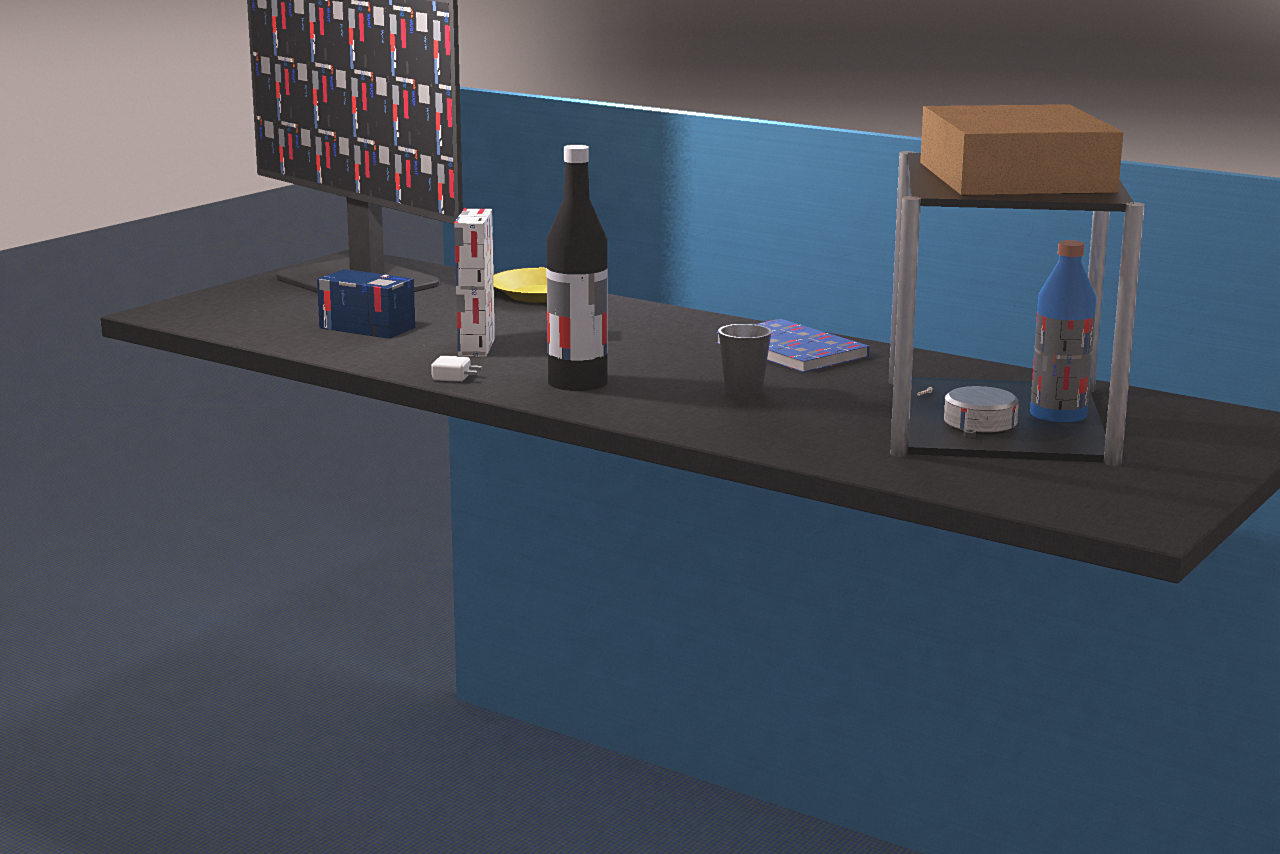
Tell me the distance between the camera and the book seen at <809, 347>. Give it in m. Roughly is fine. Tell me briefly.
Looks like 2.5 metres.

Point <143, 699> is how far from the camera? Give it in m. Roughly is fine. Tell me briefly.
Maybe 3.6 metres.

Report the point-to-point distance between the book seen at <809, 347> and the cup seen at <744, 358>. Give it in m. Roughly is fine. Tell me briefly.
Straight line: 0.2 metres.

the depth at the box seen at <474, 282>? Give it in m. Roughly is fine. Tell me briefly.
Estimated at 2.5 metres.

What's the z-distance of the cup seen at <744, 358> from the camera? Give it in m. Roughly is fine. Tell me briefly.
Roughly 2.4 metres.

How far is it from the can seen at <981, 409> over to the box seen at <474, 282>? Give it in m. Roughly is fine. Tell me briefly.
About 0.7 metres apart.

